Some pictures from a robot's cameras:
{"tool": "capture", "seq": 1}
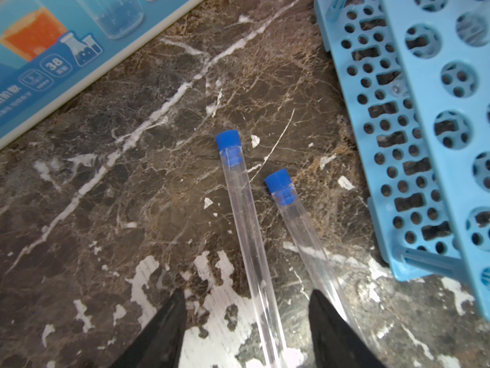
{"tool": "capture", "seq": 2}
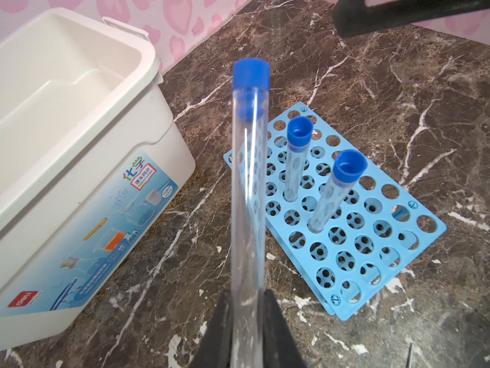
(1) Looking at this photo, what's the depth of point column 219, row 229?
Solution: ~28.5 centimetres.
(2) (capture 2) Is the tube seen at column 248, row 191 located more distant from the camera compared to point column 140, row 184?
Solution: Nope.
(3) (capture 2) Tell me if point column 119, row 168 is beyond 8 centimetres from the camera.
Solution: Yep.
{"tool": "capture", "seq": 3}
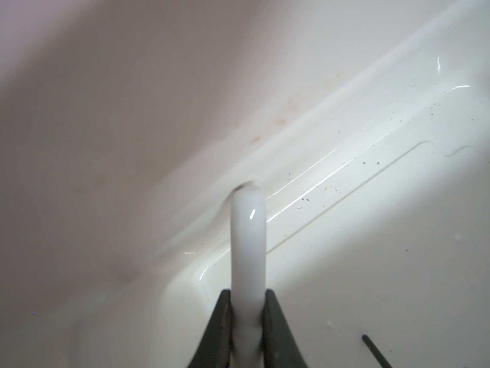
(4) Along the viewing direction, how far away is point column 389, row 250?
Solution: ~15.4 centimetres.
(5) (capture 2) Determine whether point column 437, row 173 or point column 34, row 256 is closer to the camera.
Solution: Point column 34, row 256.
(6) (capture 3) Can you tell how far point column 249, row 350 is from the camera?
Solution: ~7.1 centimetres.
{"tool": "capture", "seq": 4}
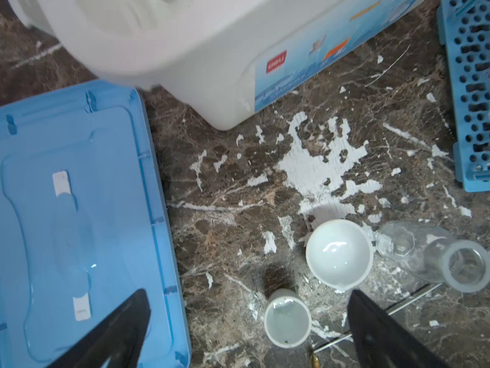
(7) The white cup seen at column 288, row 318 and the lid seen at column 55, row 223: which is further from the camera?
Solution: The lid.
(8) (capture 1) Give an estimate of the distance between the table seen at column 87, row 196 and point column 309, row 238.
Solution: ~15.4 centimetres.
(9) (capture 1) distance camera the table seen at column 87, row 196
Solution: ~14.4 centimetres.
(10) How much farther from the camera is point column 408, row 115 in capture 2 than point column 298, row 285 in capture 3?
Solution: 14.1 centimetres.
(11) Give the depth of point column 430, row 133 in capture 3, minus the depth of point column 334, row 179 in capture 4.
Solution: -7.6 centimetres.
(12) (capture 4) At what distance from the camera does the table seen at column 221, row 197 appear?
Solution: ~24.0 centimetres.
